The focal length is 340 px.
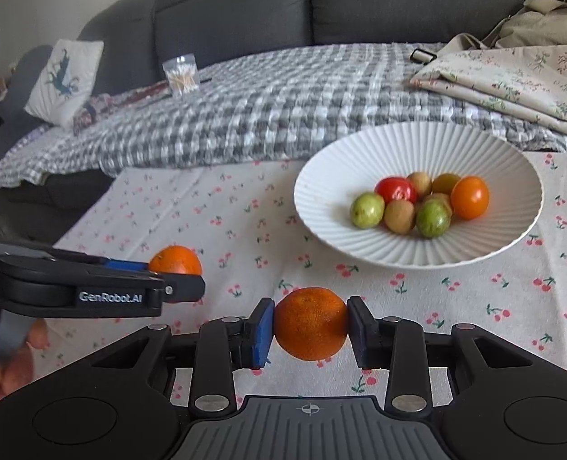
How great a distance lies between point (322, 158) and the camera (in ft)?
1.08

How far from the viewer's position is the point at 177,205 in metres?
0.42

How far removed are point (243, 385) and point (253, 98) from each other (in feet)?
1.29

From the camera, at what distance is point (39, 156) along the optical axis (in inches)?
30.95

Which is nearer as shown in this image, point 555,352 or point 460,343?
point 460,343

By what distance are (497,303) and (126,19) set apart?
1.43 metres

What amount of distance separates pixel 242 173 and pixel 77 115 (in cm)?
79.6

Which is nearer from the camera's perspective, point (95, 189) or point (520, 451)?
point (520, 451)

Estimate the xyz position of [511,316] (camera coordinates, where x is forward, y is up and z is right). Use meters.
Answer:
(0.183, -0.059, 0.151)

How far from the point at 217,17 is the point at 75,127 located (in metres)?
0.55

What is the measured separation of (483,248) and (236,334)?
17.5 cm

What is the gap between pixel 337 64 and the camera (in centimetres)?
57.4

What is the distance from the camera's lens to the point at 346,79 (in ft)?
1.51

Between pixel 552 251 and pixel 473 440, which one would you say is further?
pixel 552 251

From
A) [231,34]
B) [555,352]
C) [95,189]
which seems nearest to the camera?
[555,352]

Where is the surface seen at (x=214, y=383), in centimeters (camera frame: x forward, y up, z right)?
(6.5, -3.2, -1.5)

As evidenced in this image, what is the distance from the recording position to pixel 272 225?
0.33 meters

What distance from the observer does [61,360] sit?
25.4 centimetres

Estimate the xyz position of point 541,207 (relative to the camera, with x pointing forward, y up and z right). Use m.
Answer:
(0.193, 0.016, 0.186)

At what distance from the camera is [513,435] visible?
0.04 m

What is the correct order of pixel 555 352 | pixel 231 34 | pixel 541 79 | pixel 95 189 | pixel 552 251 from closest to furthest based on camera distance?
pixel 555 352
pixel 552 251
pixel 541 79
pixel 95 189
pixel 231 34

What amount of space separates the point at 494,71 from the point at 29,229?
51.28 inches

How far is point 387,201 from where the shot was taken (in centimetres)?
26.9
